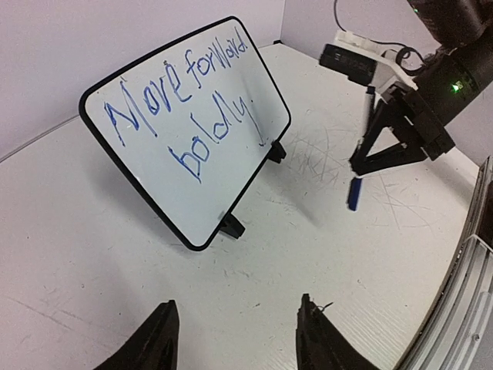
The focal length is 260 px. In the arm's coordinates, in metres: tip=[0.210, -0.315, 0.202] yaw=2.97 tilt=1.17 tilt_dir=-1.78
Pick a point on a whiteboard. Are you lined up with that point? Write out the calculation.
Whiteboard: pixel (189, 119)
Going straight down, the gripper lands at: (225, 350)
Gap right in the image ≈ -0.052 m
Gap up in the image ≈ 0.220 m
Image right, in the arm's axes = (cos(yaw), sin(yaw)) = (cos(2.97), sin(2.97)) = (-0.985, 0.171)
Image up, in the arm's axes = (-sin(yaw), cos(yaw)) = (-0.171, -0.985)
Move = gap right · image right + gap up · image up = -0.052 · (-0.985, 0.171) + 0.220 · (-0.171, -0.985) = (0.014, -0.226) m
Goal = tip + move = (0.210, -0.315) + (0.014, -0.226) = (0.224, -0.541) m
Distance to move = √(0.014² + (-0.226)²) = 0.226 m
Lined up (within 0.02 m)? 0.226 ≥ 0.02, so no
